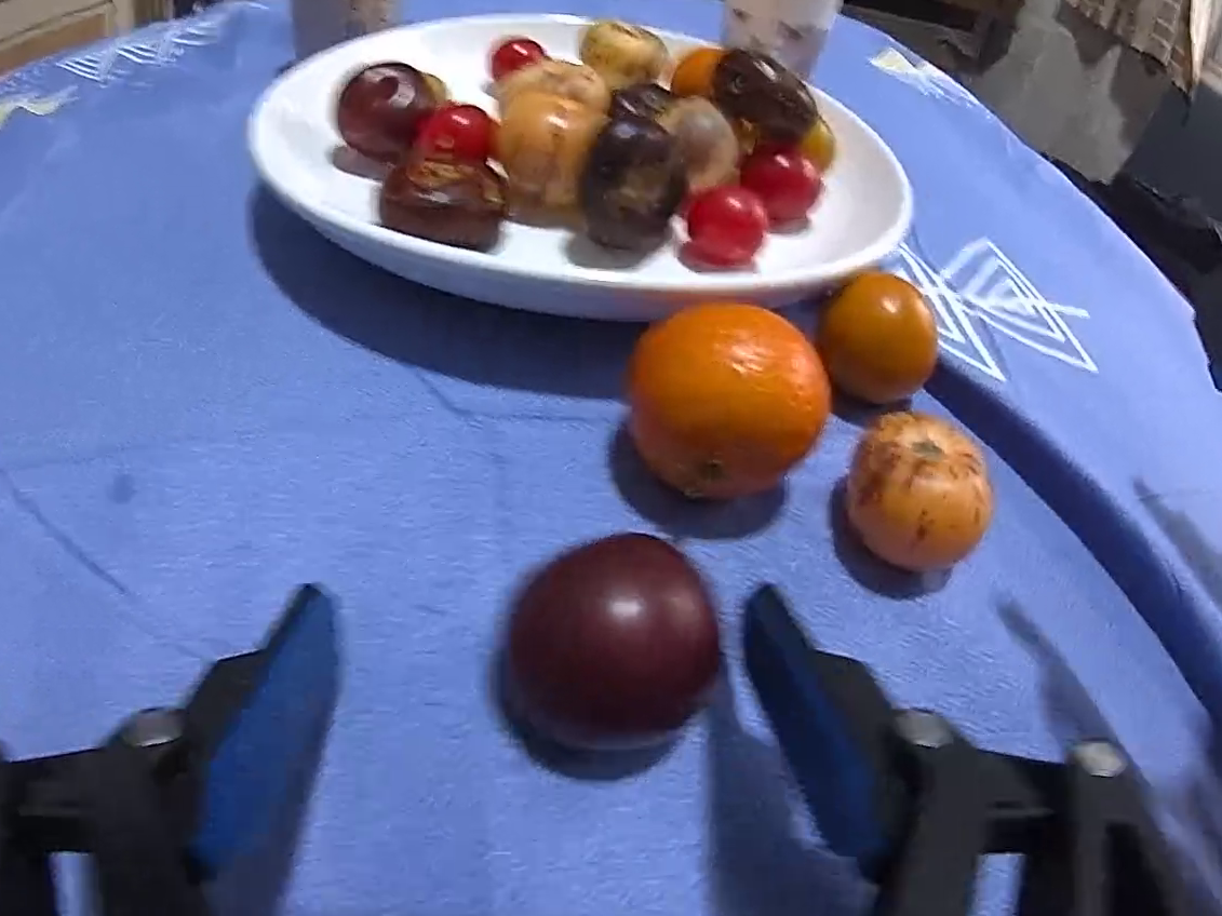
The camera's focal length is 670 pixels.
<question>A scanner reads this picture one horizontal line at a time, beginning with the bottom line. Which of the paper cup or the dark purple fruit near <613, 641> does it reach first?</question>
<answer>The dark purple fruit</answer>
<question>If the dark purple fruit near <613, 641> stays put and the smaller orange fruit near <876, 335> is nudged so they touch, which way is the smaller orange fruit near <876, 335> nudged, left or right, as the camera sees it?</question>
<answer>Left</answer>
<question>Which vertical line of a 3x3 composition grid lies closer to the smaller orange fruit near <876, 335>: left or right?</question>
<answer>Right</answer>
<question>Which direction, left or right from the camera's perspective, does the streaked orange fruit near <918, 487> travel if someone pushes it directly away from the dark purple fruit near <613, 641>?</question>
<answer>Right</answer>
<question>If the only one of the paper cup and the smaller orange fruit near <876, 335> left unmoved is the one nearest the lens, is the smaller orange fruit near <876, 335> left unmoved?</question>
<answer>Yes</answer>
